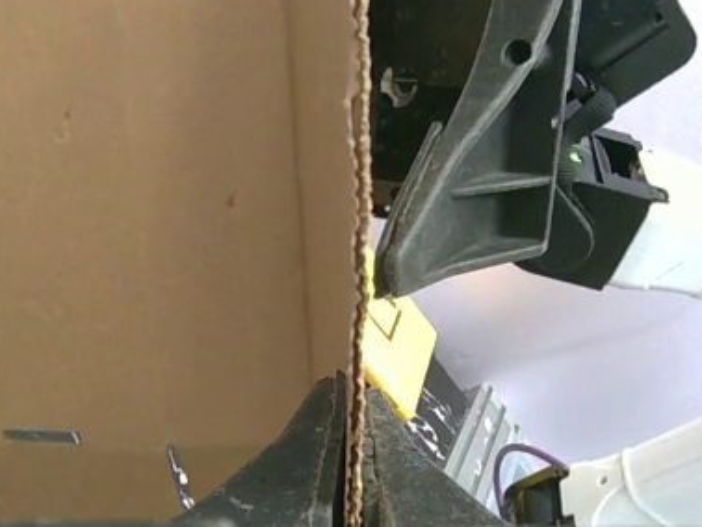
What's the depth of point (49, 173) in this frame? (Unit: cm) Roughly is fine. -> 17 cm
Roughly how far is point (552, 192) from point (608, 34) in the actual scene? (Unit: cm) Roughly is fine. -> 11 cm
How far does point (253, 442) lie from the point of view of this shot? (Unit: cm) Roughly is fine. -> 17 cm
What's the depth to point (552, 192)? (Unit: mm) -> 230 mm
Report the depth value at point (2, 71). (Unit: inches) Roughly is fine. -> 7 in
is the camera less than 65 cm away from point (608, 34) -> yep
